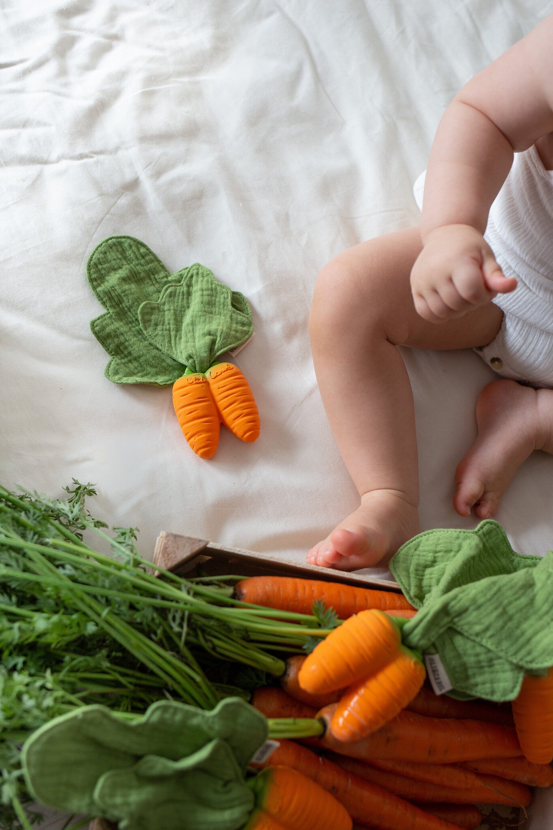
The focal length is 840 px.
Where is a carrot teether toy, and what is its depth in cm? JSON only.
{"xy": [175, 338], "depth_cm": 49.7}
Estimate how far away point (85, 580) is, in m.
0.366
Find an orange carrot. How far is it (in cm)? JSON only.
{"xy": [426, 739], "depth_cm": 39.2}
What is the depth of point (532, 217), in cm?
48.5
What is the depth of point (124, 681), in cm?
35.6
